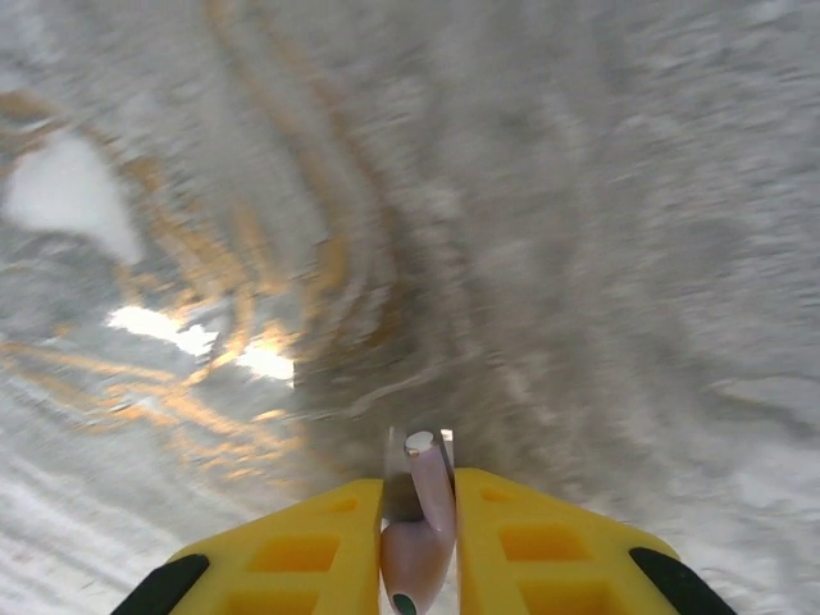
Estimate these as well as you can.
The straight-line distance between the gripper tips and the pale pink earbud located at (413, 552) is 0.4 inches.
